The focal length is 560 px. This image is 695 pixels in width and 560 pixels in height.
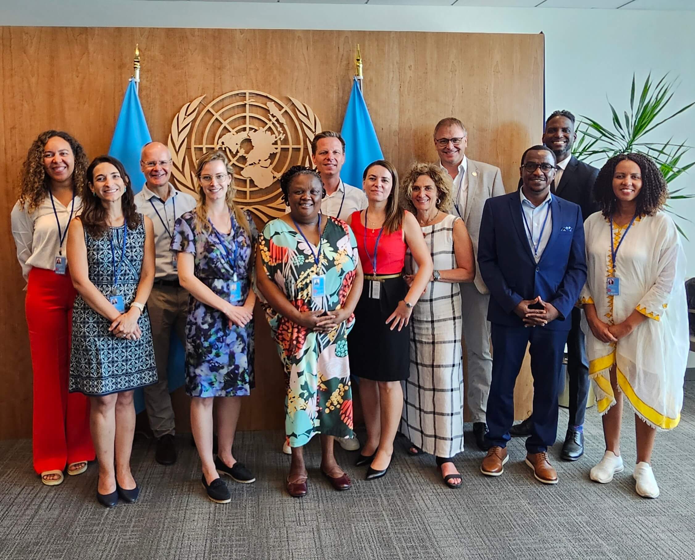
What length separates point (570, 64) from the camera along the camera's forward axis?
475cm

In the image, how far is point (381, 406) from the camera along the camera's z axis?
9.68 ft

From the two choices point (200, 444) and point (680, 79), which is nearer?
point (200, 444)

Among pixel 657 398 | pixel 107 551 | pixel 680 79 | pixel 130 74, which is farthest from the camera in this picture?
pixel 680 79

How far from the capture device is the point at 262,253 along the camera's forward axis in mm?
2693

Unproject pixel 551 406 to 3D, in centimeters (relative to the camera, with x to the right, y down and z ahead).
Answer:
(106, 66, 293)

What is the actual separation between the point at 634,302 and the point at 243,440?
2392 millimetres

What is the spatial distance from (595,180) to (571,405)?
1.31 meters

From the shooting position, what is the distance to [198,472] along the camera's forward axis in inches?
120

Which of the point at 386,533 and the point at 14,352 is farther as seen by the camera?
the point at 14,352

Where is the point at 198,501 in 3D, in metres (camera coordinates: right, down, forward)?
(-0.72, 1.07, 2.72)

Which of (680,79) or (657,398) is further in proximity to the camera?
(680,79)

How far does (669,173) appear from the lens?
449 centimetres

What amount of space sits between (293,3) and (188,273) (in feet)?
9.56

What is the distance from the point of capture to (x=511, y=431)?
140 inches

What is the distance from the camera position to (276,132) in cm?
358

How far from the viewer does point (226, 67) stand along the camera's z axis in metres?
3.54

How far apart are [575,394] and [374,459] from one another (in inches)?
49.8

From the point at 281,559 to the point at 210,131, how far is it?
2500mm

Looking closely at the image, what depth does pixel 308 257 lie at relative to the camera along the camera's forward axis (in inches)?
104

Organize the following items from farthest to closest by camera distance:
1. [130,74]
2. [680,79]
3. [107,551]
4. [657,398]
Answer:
[680,79]
[130,74]
[657,398]
[107,551]

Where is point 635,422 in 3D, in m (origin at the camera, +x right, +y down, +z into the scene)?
(1.85, 0.91, 3.62)

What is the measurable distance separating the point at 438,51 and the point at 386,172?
4.44 ft
